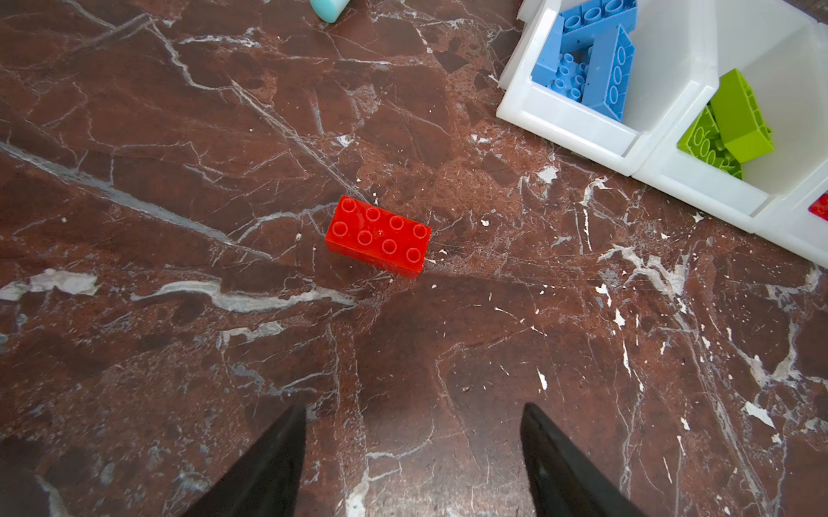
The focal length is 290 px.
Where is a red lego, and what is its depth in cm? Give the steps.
Position in the image: (377, 238)
Opposite edges: (332, 221), (425, 253)
Size in pixels = √((425 − 332)² + (253 − 221)²) = 98 px
Real size ≈ 6.1 cm
Depth = focal length × real size / size in pixels = 290 × 6.1 / 98 = 18.1 cm
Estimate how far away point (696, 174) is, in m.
0.227
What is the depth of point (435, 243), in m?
0.214
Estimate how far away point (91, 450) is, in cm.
14.8
